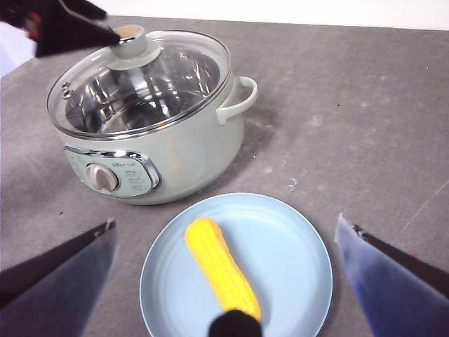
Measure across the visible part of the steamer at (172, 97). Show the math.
True size ≈ 24.2 cm
Edge pixels: (78, 176), (229, 51)
Size in pixels = sqrt((229 - 78)^2 + (176 - 51)^2) = 196 px
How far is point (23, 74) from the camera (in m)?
0.774
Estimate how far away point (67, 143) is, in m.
0.355
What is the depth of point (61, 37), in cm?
30.2
